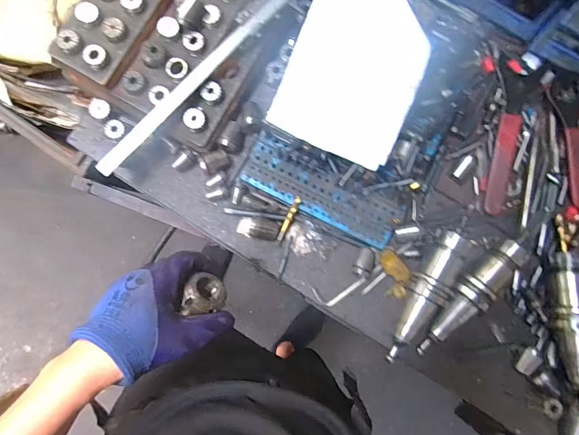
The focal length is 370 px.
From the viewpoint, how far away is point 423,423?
1229mm

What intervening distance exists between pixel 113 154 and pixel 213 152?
131 millimetres

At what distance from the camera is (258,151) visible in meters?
0.528

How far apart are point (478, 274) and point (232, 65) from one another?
0.459 m

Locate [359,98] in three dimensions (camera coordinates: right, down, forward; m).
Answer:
(0.083, -0.140, 0.433)

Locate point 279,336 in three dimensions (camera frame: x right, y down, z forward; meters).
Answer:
(-0.034, 0.412, 1.270)

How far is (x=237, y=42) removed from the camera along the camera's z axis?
509 mm

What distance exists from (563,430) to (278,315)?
2.891 feet

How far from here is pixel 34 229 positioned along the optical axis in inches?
50.83

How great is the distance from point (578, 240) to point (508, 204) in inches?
4.14

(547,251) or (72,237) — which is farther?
(72,237)

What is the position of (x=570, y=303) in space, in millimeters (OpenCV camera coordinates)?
(370, 113, 483)

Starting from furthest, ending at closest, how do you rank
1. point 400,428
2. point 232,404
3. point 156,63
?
point 400,428 > point 156,63 > point 232,404

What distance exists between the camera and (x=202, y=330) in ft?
1.158

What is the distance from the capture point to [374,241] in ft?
1.724

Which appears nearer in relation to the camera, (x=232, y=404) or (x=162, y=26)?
(x=232, y=404)

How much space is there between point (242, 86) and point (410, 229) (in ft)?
1.040

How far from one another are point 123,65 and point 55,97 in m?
0.462

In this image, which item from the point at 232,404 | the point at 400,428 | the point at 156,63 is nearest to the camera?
the point at 232,404

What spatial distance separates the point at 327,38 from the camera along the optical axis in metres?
0.409

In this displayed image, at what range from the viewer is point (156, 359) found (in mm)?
322

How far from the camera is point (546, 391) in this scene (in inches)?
19.50

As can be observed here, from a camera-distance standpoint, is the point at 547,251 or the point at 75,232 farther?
the point at 75,232
